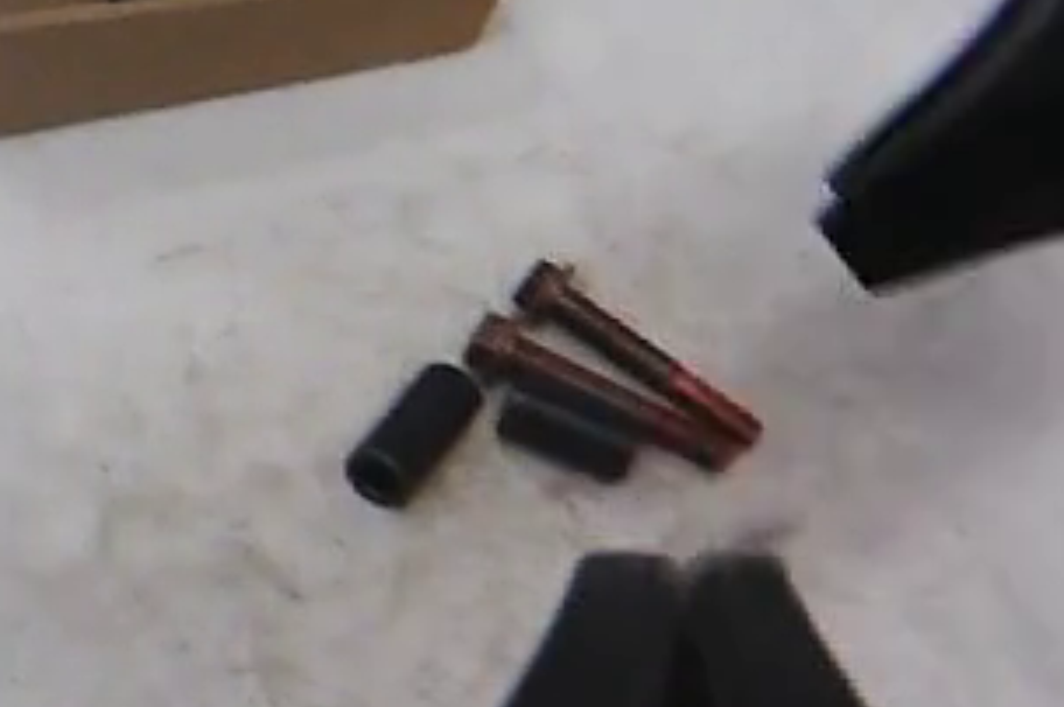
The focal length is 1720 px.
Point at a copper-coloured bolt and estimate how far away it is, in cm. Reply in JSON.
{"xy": [551, 295], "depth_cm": 44.4}
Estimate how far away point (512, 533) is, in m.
0.41
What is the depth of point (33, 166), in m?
0.43
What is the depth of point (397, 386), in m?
0.42
